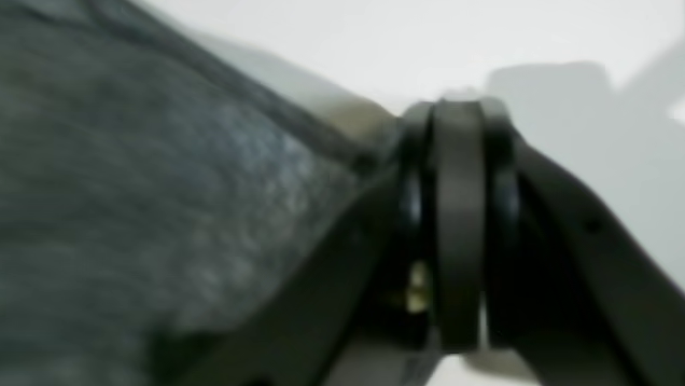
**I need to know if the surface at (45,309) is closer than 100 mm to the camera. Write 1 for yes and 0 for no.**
0

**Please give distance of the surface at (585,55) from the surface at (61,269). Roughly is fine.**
128 mm

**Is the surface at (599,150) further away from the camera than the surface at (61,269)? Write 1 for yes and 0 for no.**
0

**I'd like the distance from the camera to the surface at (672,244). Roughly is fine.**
113 mm

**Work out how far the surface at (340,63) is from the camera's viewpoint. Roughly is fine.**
143 mm

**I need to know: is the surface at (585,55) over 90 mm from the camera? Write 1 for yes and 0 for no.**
1

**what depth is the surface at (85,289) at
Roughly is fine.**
153 mm

